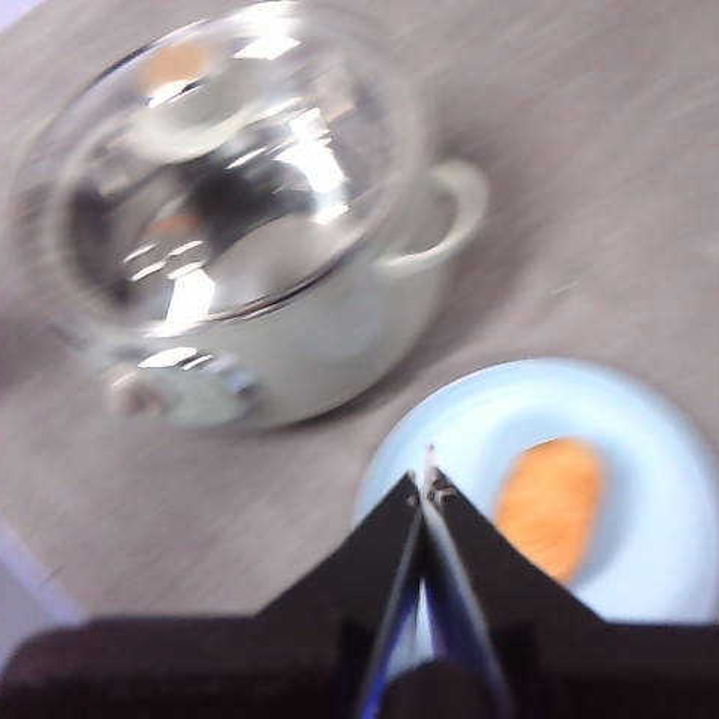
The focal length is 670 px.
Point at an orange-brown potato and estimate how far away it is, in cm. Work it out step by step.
Location: (554, 483)
Opposite edges: (501, 494), (594, 517)
Apparent size = sqrt((594 - 501)^2 + (517 - 494)^2) = 96 px
Real size ≈ 4.8 cm
Distance = focal length * real size / apparent size = 670 * 4.8 / 96 = 33.5 cm
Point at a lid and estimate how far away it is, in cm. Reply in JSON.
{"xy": [231, 120], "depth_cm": 37.1}
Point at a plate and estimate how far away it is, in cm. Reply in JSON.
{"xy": [661, 560], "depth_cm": 37.5}
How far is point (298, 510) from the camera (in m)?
0.424
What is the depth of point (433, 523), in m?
0.107
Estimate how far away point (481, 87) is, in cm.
58.9
